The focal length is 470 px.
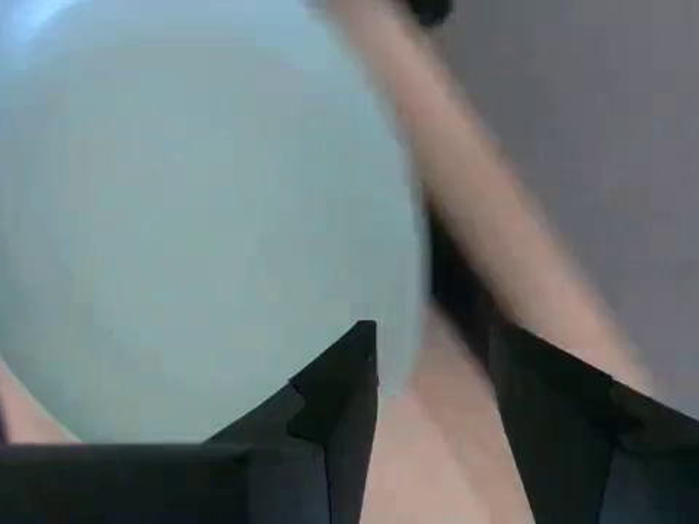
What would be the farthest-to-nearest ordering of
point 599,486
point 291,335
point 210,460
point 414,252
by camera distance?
point 291,335, point 414,252, point 599,486, point 210,460

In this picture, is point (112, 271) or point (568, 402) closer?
point (568, 402)

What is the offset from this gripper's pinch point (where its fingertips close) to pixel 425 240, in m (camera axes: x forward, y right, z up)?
(0.059, 0.007, 0.026)

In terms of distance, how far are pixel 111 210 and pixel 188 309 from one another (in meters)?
0.05

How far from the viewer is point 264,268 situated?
176 mm

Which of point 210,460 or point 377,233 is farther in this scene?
point 377,233

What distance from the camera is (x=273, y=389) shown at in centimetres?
18.7

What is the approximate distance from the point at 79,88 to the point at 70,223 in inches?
2.06

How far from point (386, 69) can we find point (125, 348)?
0.500ft

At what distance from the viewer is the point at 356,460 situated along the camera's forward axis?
76mm

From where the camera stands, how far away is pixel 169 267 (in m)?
0.19

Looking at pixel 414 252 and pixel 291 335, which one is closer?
pixel 414 252

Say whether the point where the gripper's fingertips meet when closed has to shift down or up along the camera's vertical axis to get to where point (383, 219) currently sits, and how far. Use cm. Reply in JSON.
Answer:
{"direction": "up", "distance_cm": 3.2}

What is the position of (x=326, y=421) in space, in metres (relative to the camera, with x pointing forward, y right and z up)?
(0.063, -0.003, -0.021)

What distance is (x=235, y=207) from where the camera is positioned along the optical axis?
0.17 meters

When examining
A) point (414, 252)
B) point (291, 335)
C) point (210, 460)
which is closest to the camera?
point (210, 460)

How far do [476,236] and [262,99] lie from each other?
84mm

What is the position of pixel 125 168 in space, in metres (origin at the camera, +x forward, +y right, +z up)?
(0.182, -0.082, 0.035)

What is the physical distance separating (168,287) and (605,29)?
341 mm

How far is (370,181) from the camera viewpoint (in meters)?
0.15

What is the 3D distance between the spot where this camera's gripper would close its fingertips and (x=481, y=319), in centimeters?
6.6

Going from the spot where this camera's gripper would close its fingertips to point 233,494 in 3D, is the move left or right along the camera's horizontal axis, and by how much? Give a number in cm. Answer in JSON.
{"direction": "left", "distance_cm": 2.9}

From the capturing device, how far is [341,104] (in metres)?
0.14

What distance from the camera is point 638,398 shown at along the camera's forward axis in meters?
0.07

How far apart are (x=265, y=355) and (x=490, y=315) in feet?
0.28

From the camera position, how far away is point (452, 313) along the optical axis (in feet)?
0.56

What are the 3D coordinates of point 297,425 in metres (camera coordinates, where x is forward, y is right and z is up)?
(0.061, -0.006, -0.021)
